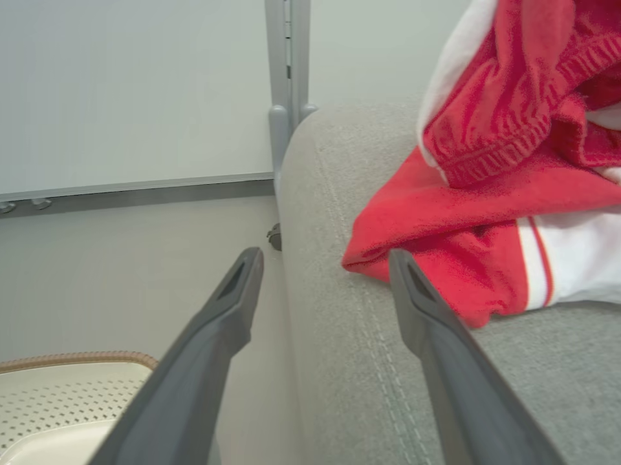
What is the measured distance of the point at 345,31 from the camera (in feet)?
1.935

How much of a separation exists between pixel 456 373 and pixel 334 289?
165 mm

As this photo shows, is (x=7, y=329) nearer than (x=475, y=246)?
No

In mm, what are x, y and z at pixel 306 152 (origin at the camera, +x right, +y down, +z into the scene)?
(-5, -92, 364)

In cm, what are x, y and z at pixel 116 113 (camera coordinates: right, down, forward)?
(-38.3, -23.4, 61.7)

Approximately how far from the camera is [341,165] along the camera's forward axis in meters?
0.304

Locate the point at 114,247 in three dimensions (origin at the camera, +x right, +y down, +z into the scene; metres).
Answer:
(-0.423, 0.032, 0.678)

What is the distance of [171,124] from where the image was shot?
65.1cm

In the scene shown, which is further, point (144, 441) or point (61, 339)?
point (61, 339)

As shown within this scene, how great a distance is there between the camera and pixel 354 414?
0.177 m

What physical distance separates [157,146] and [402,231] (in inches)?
25.77

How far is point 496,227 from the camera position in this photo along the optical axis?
0.173 metres

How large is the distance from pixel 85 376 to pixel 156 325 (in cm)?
18.3

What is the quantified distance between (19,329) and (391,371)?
0.663 meters

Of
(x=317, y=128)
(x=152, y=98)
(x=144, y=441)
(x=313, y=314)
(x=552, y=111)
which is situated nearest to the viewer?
(x=144, y=441)

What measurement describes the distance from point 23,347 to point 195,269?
300 millimetres

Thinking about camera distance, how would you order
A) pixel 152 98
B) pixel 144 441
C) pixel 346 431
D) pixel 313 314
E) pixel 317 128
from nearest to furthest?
pixel 144 441 → pixel 346 431 → pixel 313 314 → pixel 317 128 → pixel 152 98

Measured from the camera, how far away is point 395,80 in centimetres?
66.6

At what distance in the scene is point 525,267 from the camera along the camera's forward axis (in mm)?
162

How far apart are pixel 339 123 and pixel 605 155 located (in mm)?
249

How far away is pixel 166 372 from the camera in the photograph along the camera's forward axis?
65mm

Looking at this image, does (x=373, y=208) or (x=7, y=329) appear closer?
(x=373, y=208)

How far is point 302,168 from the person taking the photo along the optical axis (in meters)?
0.355
